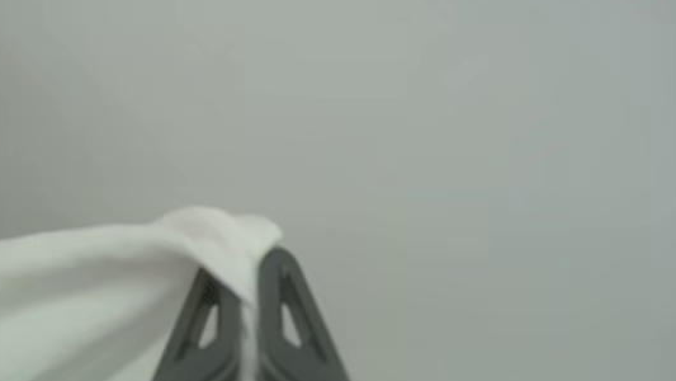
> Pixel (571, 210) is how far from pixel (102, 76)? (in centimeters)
Just about 29.3 cm.
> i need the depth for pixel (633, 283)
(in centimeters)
Depth: 37.8 cm.
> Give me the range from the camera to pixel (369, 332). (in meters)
Approximately 0.400 m.
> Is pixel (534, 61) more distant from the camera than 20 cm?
yes
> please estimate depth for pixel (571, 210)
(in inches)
It's about 14.8 in away.
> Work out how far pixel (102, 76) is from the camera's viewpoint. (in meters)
I'd say 0.378 m.
